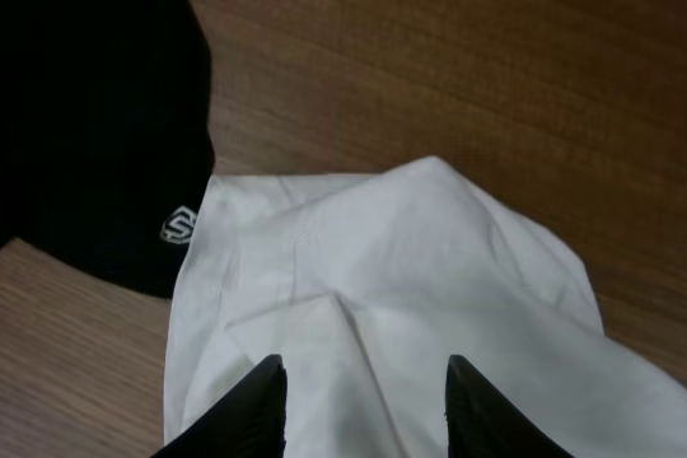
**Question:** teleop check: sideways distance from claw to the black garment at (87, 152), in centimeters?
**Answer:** left by 11.6 cm

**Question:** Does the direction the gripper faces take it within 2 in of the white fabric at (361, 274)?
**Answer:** yes

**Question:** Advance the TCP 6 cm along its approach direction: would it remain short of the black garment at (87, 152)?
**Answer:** yes

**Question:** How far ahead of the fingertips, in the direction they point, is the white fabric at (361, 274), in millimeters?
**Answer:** ~84 mm

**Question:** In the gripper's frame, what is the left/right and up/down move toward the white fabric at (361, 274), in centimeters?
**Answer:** left by 0.3 cm, down by 2.5 cm

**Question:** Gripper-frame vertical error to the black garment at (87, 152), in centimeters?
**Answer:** up by 2.7 cm

